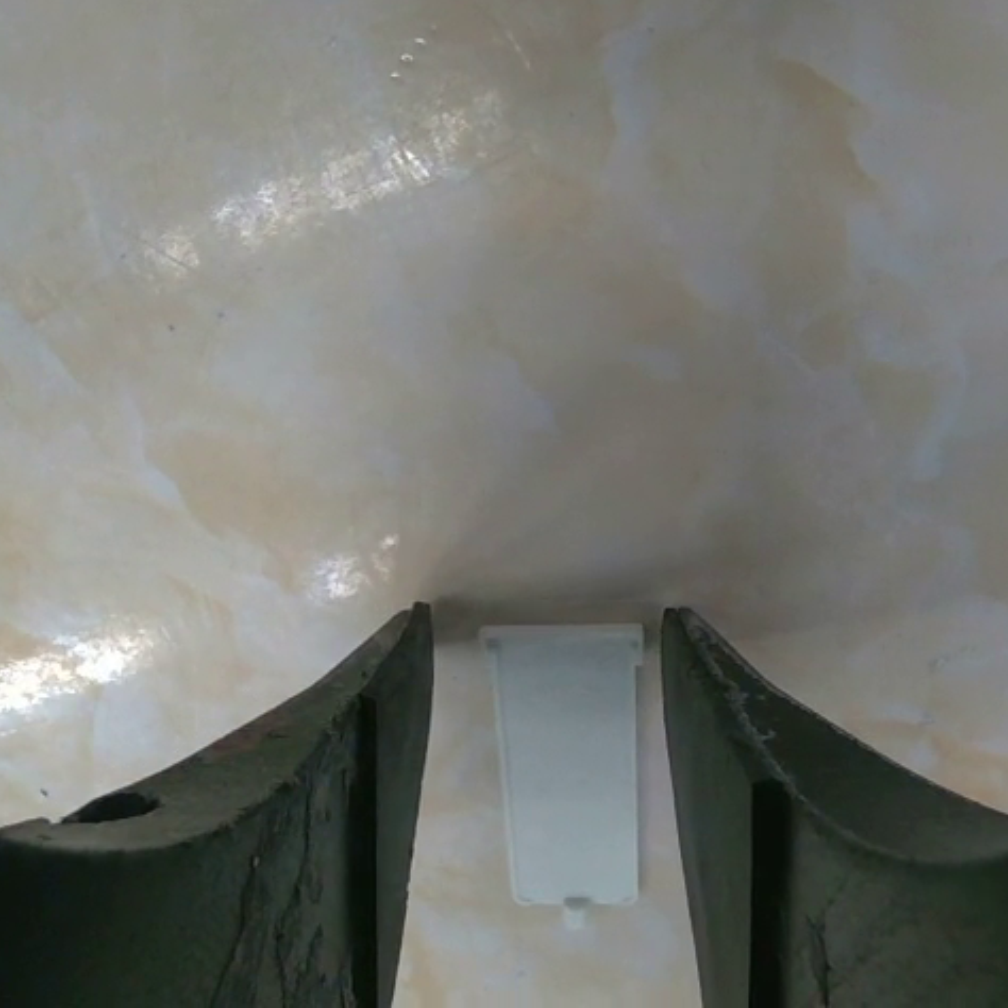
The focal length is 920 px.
The detached white cover plate is roughly 2.4 cm across.
The camera is separated from the detached white cover plate by 15.4 cm.
